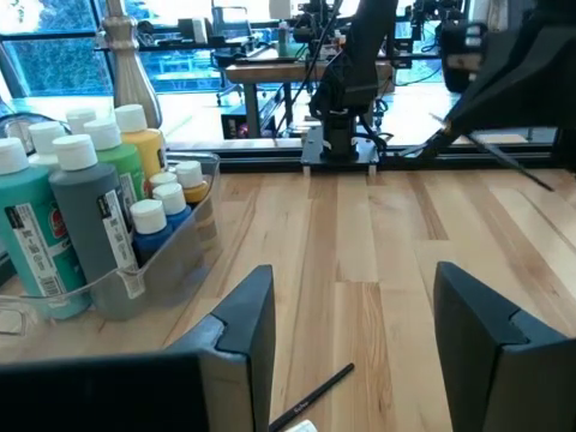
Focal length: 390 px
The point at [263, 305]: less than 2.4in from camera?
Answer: No.
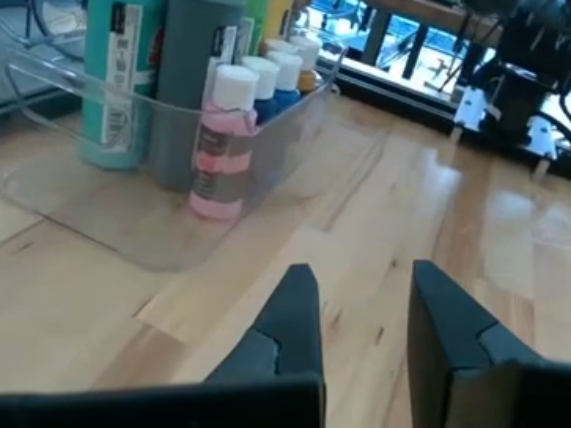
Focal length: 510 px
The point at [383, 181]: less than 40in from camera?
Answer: Yes.
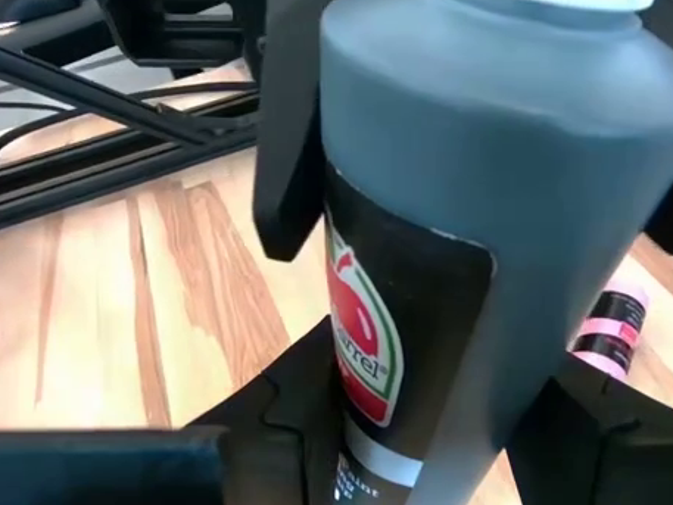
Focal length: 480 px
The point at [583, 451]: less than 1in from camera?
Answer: No.
